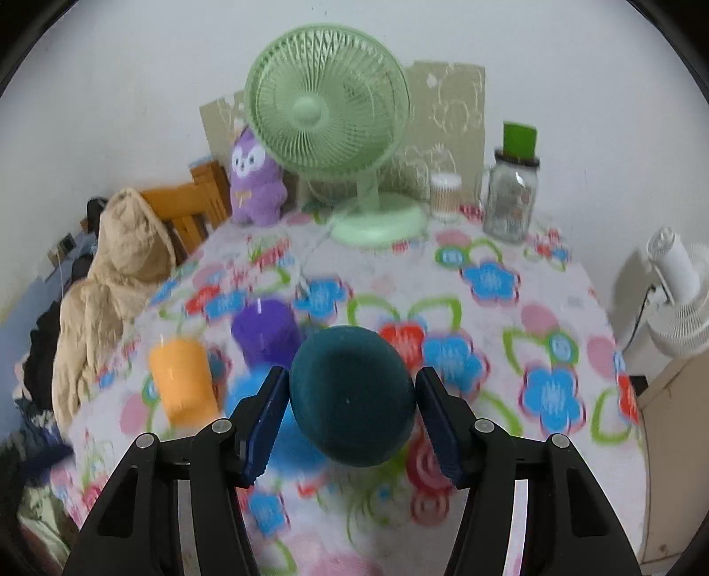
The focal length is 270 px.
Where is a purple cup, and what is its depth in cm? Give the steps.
Location: (264, 328)
Edges: (231, 333), (300, 333)
Apparent span = 300 − 231 = 69 px
Physical span ≈ 5.6 cm
Depth = focal length × physical span / apparent span = 270 × 5.6 / 69 = 21.9 cm
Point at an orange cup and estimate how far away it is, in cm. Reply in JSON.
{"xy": [178, 363], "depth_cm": 21.2}
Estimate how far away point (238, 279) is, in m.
0.391
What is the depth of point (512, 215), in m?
0.339
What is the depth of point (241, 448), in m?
0.067
